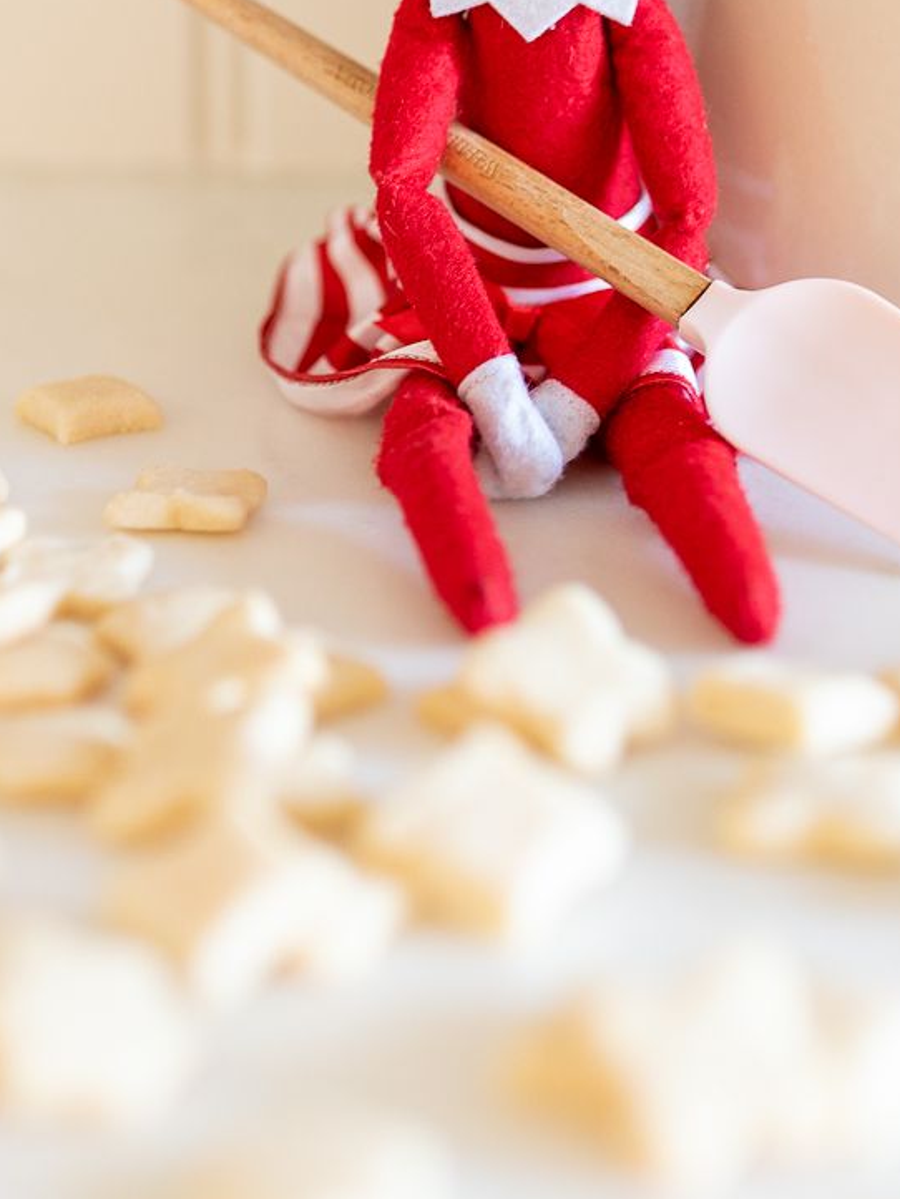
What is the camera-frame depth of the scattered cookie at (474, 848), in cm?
47.3
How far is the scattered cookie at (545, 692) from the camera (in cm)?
53.9
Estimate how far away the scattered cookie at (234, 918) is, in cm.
44.9
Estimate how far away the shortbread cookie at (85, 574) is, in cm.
61.3
